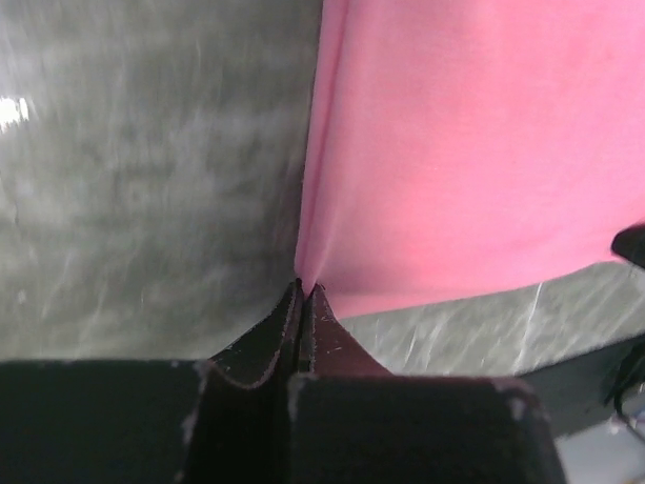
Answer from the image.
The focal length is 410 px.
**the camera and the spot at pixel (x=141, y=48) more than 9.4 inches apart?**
no

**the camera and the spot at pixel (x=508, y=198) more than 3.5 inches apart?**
yes

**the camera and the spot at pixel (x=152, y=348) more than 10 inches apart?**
no

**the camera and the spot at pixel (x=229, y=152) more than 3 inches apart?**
yes

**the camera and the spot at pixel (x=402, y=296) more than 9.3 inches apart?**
no

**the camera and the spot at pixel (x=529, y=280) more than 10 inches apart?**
no

